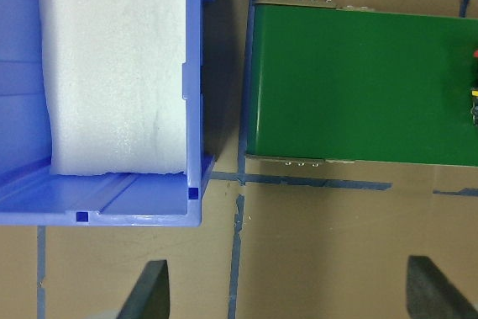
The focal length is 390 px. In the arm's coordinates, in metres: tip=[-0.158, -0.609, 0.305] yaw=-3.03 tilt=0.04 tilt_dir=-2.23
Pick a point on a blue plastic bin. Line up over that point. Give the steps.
Blue plastic bin: pixel (23, 194)
Where the gripper would land: (259, 154)
Offset right in the image ≈ -0.234 m
Offset up in the image ≈ -0.019 m
Image right, in the arm's axes = (cos(yaw), sin(yaw)) = (cos(-3.03), sin(-3.03)) = (-0.994, -0.111)
Image up, in the arm's axes = (-sin(yaw), cos(yaw)) = (0.111, -0.994)
Move = offset right × image right + offset up × image up = -0.234 × (-0.994, -0.111) + (-0.019) × (0.111, -0.994) = (0.230, 0.045) m
New position = tip + move = (-0.158, -0.609) + (0.230, 0.045) = (0.072, -0.564) m
Distance to move = √(0.230² + 0.045²) = 0.234 m
Lined up before the move (within 0.02 m)? 0.234 ≥ 0.02, so no
